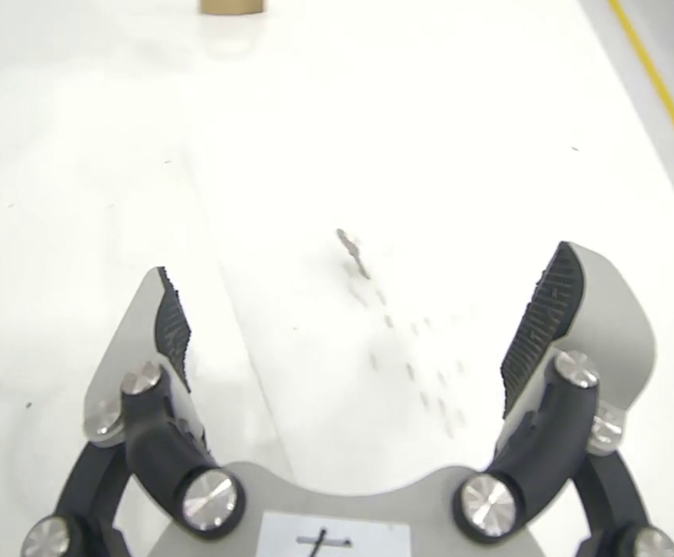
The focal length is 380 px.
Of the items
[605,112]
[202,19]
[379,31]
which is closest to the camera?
[202,19]

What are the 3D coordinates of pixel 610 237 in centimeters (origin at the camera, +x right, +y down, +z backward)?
(20.6, -3.1, -27.4)

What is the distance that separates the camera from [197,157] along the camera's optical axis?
217mm

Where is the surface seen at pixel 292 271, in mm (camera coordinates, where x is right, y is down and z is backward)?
(-23, -5, -212)

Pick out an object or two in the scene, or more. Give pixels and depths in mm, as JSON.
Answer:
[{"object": "tiny key", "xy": [353, 252], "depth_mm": 222}]

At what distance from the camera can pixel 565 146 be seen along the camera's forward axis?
285 millimetres

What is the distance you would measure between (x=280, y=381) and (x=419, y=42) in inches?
10.48

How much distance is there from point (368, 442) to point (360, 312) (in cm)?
6.7

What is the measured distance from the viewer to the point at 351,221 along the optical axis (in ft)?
0.74

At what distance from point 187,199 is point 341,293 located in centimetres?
10.3

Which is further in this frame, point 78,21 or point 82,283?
point 78,21

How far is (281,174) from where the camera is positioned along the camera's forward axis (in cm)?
22.5

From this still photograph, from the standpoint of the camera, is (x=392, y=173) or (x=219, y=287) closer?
(x=219, y=287)

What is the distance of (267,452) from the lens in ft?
0.62

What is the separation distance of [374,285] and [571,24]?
1.085 ft

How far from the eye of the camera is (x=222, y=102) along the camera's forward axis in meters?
0.23

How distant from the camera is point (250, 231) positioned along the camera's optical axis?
0.21m

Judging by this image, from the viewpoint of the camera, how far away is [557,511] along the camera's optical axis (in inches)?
8.39
